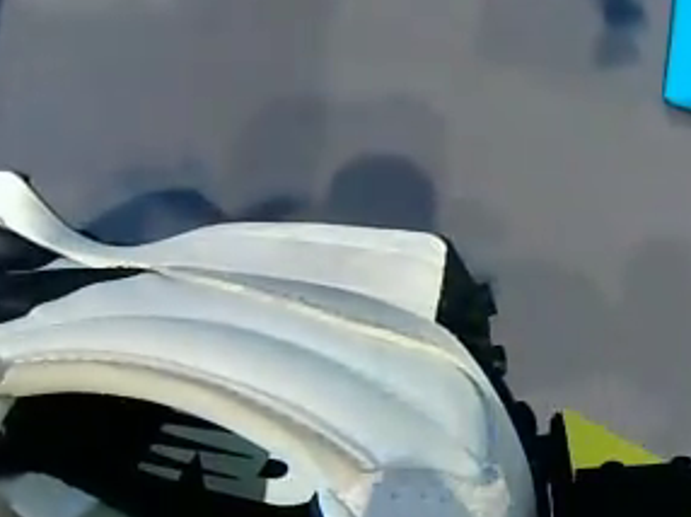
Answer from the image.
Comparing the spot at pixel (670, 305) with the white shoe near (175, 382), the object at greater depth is the spot at pixel (670, 305).
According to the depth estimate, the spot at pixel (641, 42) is 29.6 centimeters from the camera.
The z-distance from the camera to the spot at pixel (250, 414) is 8.7 centimeters.
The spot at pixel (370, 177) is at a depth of 33.6 centimeters.
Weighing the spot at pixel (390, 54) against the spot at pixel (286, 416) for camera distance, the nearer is the spot at pixel (286, 416).
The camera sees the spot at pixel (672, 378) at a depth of 34.1 centimeters.
